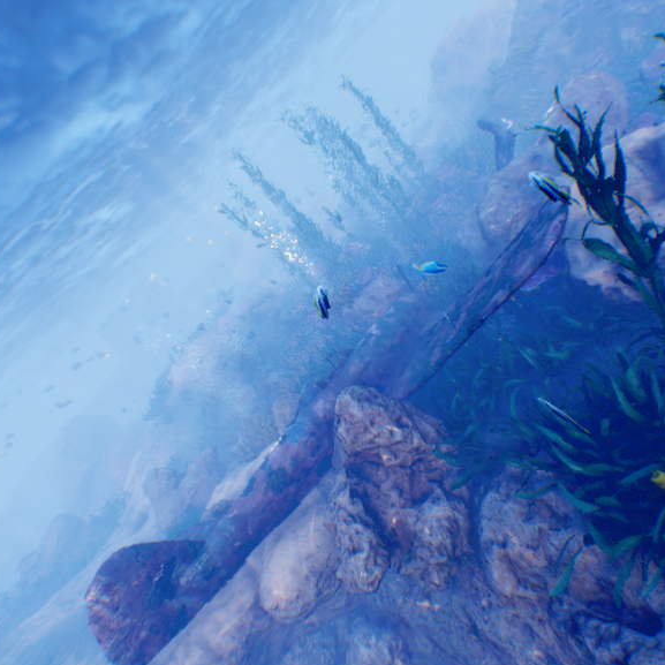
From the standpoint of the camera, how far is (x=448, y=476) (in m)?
7.19

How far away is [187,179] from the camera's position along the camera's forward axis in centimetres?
3290

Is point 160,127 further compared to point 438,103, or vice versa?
point 438,103

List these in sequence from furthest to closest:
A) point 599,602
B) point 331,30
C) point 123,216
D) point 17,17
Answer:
1. point 331,30
2. point 123,216
3. point 17,17
4. point 599,602

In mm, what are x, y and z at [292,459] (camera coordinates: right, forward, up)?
(-913, 8506, -2880)

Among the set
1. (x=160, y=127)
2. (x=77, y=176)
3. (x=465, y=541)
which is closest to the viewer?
(x=465, y=541)

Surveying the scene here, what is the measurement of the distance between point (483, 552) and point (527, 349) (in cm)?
364

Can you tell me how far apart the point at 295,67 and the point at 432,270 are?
36173 millimetres

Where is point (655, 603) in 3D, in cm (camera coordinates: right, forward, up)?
(356, 412, -298)

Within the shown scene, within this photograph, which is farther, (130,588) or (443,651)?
(443,651)

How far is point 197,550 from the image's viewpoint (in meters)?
7.32

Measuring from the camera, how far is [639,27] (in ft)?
38.9

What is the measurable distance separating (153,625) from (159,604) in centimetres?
30

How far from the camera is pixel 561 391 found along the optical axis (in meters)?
6.54

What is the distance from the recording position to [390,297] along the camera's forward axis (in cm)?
1368

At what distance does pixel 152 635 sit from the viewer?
6583mm

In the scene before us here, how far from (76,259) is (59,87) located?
1734 centimetres

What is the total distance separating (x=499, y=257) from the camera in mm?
7508

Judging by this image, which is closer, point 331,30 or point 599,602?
point 599,602

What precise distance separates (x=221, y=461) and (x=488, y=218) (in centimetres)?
1404

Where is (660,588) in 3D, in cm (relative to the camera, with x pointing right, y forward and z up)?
(366, 415, -284)

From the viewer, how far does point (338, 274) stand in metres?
18.1

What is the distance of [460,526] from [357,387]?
9.99 ft
